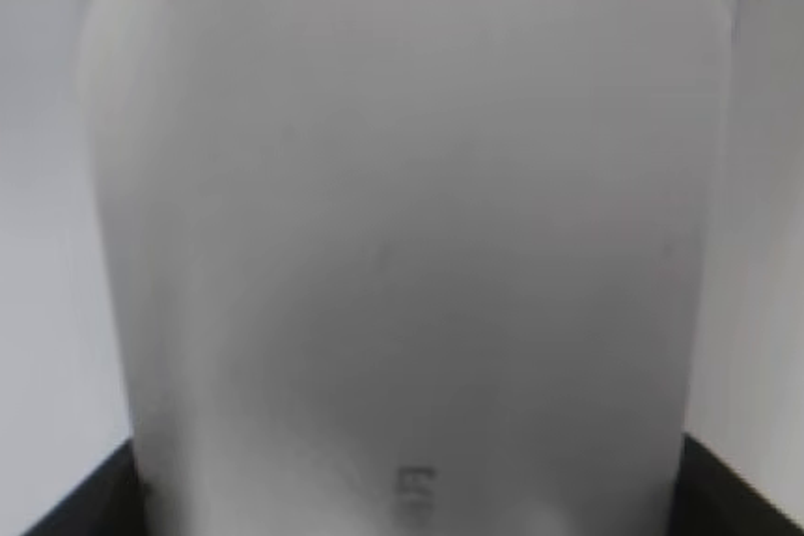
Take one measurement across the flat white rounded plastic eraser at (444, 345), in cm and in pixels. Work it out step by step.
Actual size: about 6.1 cm
Edges: (122, 345), (691, 345)
Apparent size = 691 - 122 = 569 px
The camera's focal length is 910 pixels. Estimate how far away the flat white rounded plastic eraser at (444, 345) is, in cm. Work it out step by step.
Depth = focal length * actual size / apparent size = 910 * 6.1 / 569 = 9.8 cm
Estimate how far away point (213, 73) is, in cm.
8.5
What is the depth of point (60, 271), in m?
0.15
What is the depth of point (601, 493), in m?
0.10
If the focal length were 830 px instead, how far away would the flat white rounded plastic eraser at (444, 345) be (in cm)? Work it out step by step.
Depth = focal length * actual size / apparent size = 830 * 6.1 / 569 = 8.9 cm
